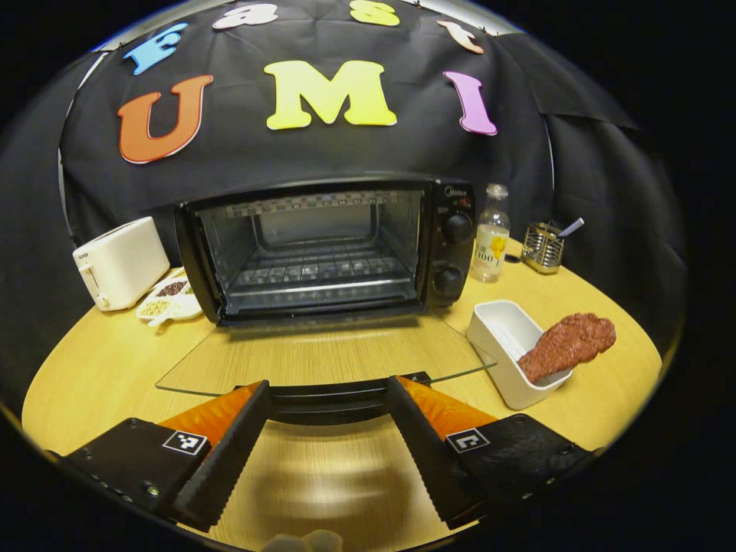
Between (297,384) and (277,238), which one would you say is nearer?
(297,384)

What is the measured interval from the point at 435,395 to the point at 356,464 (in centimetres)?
9.8

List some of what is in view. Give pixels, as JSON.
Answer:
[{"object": "table", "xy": [96, 367]}]

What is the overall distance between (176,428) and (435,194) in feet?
0.926

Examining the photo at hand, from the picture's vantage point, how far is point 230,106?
1.304 ft

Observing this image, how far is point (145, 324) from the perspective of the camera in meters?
0.260

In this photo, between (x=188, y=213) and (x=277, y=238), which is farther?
(x=277, y=238)

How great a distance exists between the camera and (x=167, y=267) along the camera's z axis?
43.1cm

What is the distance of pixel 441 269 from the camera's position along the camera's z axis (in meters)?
0.270

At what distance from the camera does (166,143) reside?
1.195 feet

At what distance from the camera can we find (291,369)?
23.0cm

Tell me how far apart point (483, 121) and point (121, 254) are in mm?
996

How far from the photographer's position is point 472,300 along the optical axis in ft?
1.126

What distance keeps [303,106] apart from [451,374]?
686 millimetres

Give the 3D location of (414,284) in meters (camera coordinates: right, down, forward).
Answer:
(0.056, 0.012, 0.292)

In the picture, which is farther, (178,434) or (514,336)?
(514,336)

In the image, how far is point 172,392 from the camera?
0.168 metres

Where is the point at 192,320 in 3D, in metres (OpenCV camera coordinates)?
(-0.255, 0.076, 0.288)
